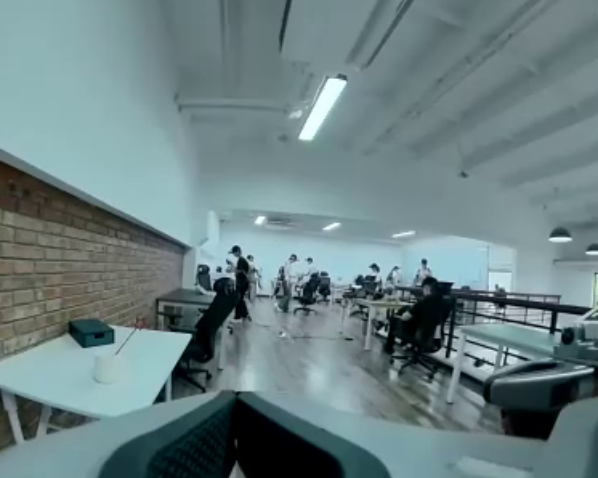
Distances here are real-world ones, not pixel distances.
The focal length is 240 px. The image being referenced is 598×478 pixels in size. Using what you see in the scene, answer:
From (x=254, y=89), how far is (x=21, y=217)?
2.699 metres

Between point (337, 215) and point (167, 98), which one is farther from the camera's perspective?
point (337, 215)

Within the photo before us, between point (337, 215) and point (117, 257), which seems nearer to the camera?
point (117, 257)

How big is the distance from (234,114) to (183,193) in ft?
3.890

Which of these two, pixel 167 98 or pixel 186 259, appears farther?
pixel 186 259

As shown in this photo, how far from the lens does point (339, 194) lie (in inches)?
161.22

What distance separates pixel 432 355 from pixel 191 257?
3.708 metres

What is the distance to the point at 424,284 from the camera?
2971 millimetres

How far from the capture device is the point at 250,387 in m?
1.968

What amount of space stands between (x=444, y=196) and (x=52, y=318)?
5.737 m

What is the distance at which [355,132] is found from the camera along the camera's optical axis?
3824 millimetres

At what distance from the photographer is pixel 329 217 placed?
162.08 inches

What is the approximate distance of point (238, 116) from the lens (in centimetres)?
293.5

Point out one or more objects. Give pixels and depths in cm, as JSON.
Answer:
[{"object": "cup", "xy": [108, 371], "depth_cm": 48.3}]

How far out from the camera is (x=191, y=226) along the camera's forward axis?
10.702 ft

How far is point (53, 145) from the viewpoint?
0.551 meters

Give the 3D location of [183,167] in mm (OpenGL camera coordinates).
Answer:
(-1301, 881, -2598)

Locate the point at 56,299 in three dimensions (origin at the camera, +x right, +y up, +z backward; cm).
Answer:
(-103.7, -23.4, -68.8)
